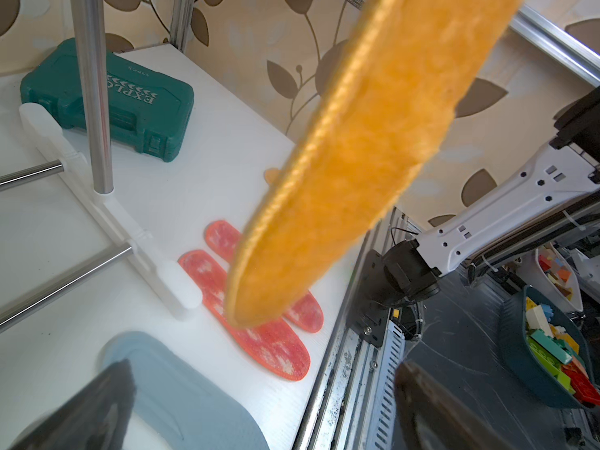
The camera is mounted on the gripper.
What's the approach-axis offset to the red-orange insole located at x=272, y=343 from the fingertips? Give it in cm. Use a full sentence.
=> The red-orange insole located at x=272, y=343 lies ahead of the gripper tips, along the gripper axis, by 21.7 cm.
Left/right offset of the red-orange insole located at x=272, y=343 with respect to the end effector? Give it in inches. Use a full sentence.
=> Lining my fingers up with the red-orange insole located at x=272, y=343 takes a sideways move of 0.4 in right.
